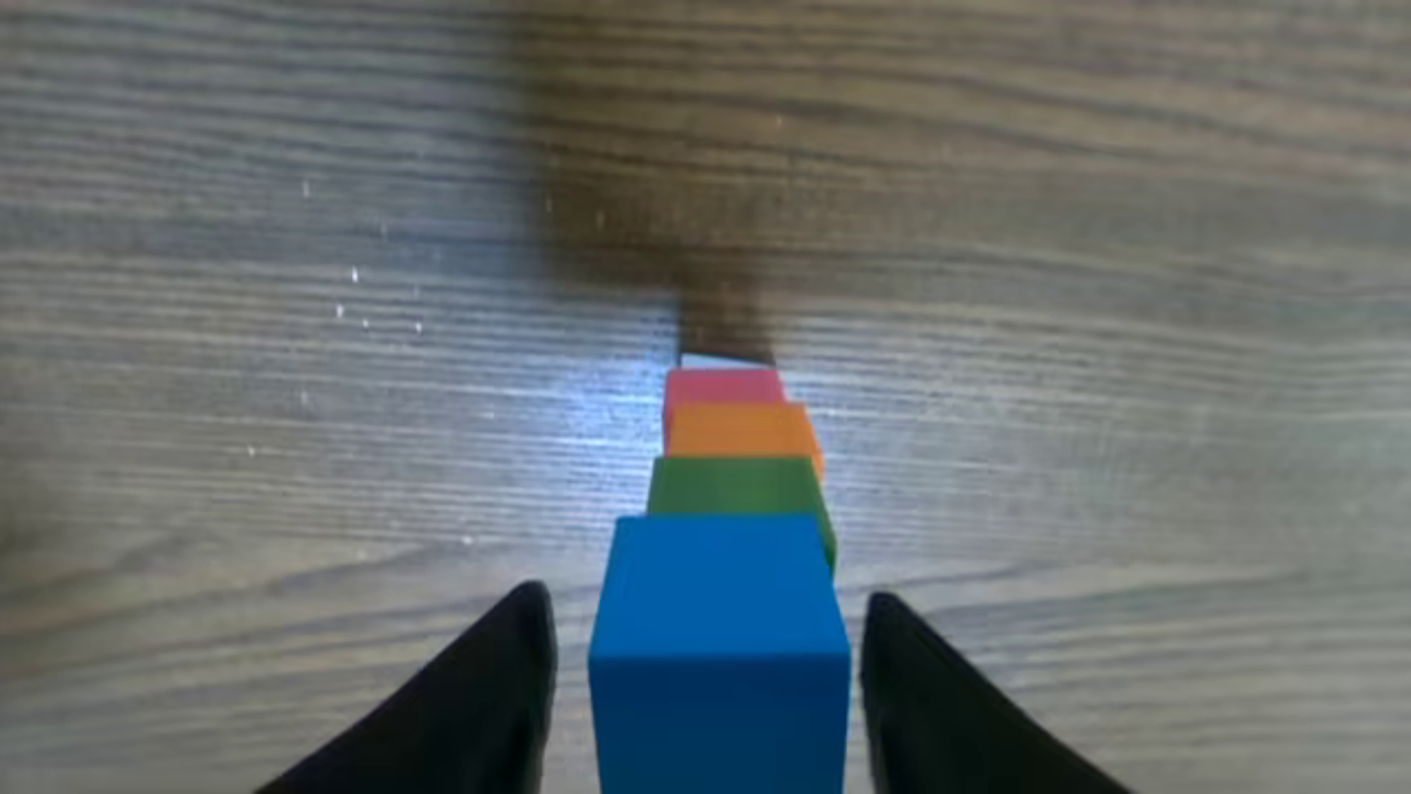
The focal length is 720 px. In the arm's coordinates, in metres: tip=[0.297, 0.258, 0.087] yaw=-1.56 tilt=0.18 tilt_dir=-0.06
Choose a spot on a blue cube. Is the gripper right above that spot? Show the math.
Blue cube: at (722, 660)
Going straight down, the gripper lands at: (704, 395)
Gap right in the image ≈ 0.001 m
Gap up in the image ≈ 0.012 m (measured in the arm's xy plane; from this camera angle, the point appears below the landing spot)
Image right, in the arm's axes = (cos(yaw), sin(yaw)) = (cos(-1.56), sin(-1.56)) = (0.011, -1.000)
Image up, in the arm's axes = (-sin(yaw), cos(yaw)) = (1.000, 0.011)
Move = gap right × image right + gap up × image up = 0.001 × (0.011, -1.000) + 0.012 × (1.000, 0.011) = (0.012, -0.001) m
New position = tip + move = (0.297, 0.258) + (0.012, -0.001) = (0.309, 0.257) m
Distance to move = √(0.012² + (-0.001)²) = 0.012 m
Lined up (within 0.02 m)? 0.012 < 0.02, so yes
